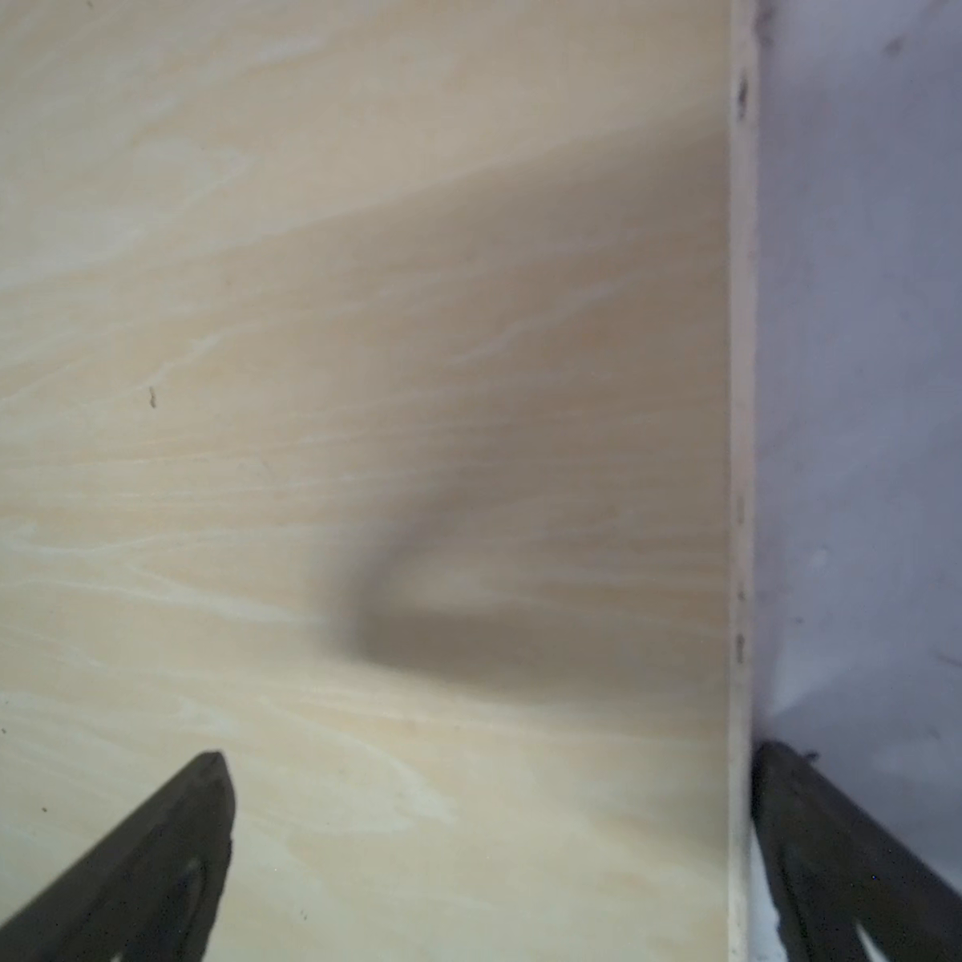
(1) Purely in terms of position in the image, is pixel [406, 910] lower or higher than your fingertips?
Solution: lower
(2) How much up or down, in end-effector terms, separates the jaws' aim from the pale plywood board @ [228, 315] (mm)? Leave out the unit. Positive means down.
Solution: -64
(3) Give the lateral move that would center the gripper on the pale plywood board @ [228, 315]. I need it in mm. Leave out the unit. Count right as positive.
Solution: -54
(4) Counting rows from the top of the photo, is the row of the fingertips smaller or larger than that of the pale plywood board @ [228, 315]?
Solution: larger
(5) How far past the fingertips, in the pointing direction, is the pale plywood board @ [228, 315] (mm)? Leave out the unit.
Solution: 51
